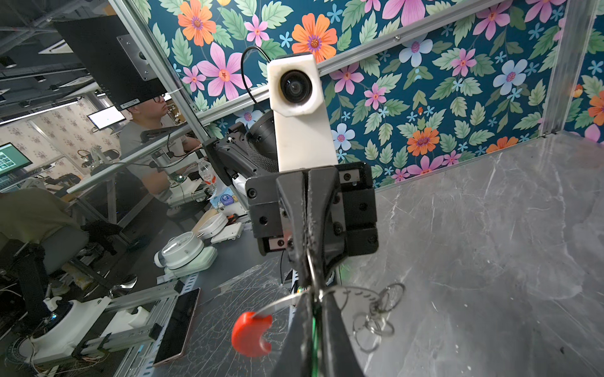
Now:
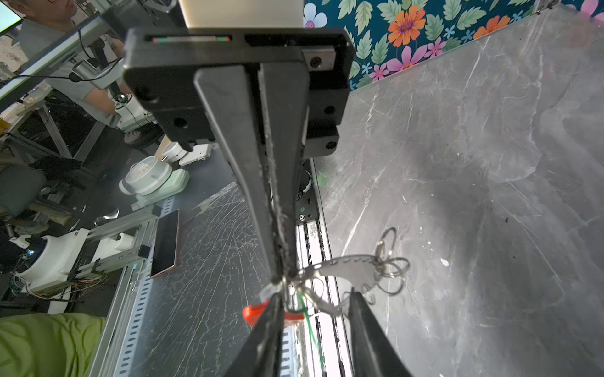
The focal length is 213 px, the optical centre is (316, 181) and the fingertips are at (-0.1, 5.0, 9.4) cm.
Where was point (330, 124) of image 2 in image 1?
[369, 222]
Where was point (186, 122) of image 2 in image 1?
[267, 220]
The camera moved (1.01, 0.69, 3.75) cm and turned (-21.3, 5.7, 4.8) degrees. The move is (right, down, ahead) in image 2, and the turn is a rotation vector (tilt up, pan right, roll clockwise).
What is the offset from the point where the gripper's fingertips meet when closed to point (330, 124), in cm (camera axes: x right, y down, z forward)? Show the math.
Same point in image 1: (369, 222)
Lens distortion: small, but non-square pixels can throw off triangulation
Depth ≈ 13.7 cm
Right of the camera ≈ 0.9 cm
Down from the camera ≈ -3.5 cm
Offset = (right, down, depth) − fingertips = (0.9, -3.5, 13.7) − (-0.1, 5.0, 9.4) = (1.0, -8.5, 4.3) cm
Between the fingers? no
